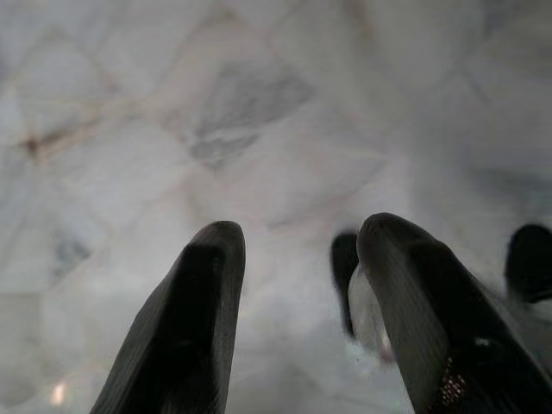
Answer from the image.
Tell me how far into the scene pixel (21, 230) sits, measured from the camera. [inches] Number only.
31.3
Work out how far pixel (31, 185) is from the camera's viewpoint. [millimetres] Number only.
790
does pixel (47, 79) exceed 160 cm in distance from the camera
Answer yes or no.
No.
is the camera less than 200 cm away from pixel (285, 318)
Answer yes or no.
Yes.
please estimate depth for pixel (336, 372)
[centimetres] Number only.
69.6
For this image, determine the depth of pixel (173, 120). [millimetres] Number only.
721
